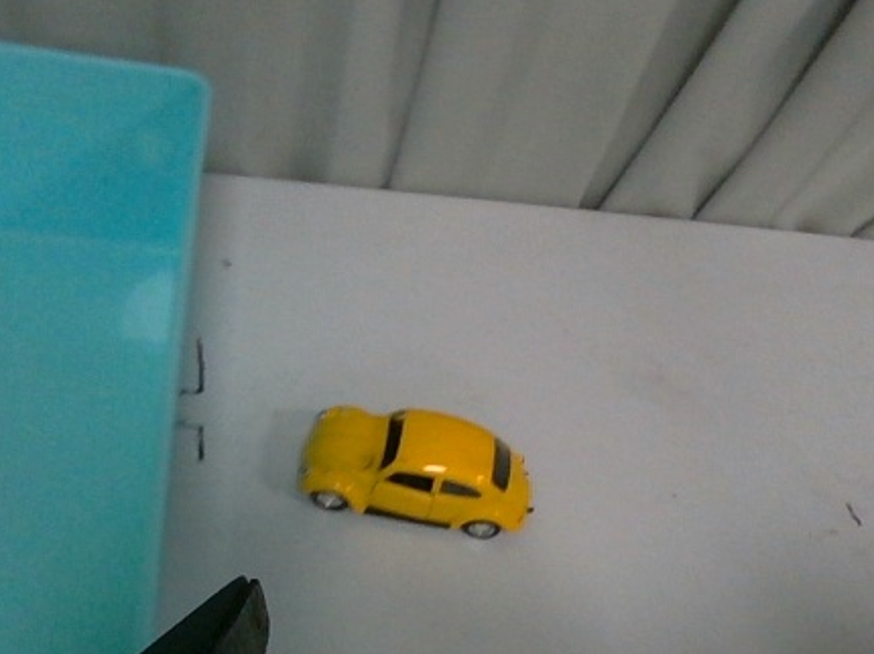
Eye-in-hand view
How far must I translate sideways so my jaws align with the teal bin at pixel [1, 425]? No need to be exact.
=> left: 22 cm
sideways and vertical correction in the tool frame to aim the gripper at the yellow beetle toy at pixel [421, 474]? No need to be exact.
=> left: 4 cm, down: 12 cm
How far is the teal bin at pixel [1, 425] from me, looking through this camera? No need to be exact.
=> 34 cm
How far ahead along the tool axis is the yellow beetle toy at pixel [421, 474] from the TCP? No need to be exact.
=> 21 cm
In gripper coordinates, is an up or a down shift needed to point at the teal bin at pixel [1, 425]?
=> down
